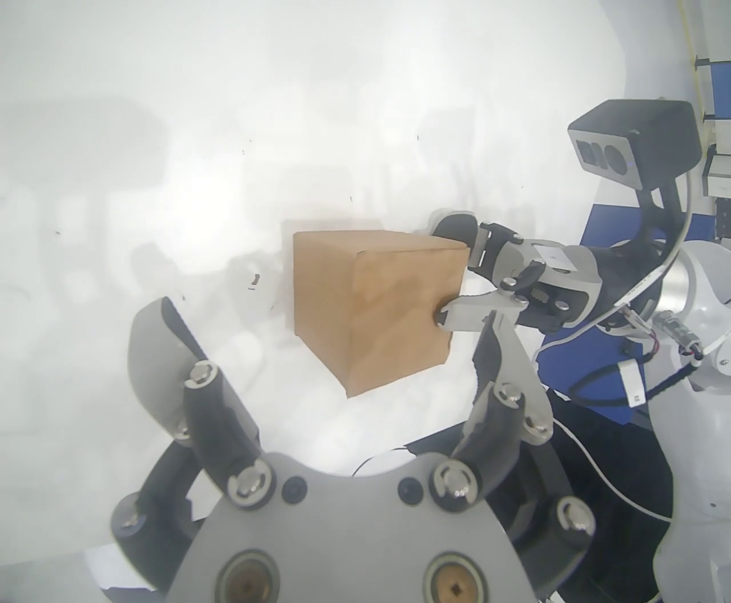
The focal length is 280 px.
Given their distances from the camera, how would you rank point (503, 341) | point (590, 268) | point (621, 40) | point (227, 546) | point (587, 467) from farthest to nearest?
1. point (587, 467)
2. point (621, 40)
3. point (590, 268)
4. point (503, 341)
5. point (227, 546)

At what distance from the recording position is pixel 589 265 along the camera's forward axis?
182 millimetres

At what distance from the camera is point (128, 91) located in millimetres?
123

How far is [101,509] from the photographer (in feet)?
0.567

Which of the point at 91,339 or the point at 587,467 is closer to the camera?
the point at 91,339

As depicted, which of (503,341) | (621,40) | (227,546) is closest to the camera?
(227,546)

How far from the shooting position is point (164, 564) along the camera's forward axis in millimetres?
57

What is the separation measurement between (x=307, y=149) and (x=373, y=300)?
0.369 ft

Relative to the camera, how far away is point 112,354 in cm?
15.4

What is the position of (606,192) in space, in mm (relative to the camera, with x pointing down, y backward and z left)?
(-206, -487, -476)

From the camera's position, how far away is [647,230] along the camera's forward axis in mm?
158

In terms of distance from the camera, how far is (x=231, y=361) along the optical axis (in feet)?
0.638

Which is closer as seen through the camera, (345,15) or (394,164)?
(345,15)

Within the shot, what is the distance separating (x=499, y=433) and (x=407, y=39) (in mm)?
251

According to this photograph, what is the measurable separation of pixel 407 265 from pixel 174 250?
0.134 m

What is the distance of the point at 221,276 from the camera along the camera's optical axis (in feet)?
0.569

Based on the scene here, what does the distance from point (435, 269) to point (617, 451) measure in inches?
30.72

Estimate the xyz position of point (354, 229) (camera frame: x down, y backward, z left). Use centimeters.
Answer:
(-5.6, -21.4, 0.0)

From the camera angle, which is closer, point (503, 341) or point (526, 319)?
point (503, 341)

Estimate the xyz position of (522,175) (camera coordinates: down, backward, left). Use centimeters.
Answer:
(-14.4, -30.4, -19.1)

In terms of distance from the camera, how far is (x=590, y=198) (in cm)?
42.0

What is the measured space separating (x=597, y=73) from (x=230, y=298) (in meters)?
0.530

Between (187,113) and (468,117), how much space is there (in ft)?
0.736
